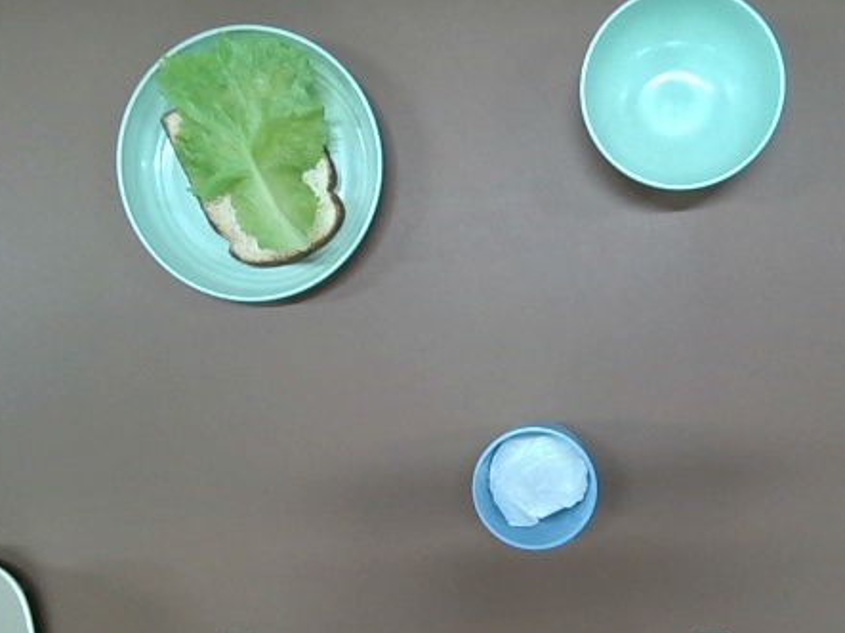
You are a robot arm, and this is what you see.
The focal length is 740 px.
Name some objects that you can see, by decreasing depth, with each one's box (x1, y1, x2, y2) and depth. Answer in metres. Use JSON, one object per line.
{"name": "light green plate", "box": [116, 25, 383, 303], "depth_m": 0.559}
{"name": "bread slice", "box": [162, 111, 345, 267], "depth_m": 0.548}
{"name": "green lettuce leaf", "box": [158, 32, 328, 250], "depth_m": 0.529}
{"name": "white crumpled paper", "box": [488, 435, 587, 526], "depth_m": 0.510}
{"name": "small blue bowl", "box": [471, 423, 597, 551], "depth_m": 0.499}

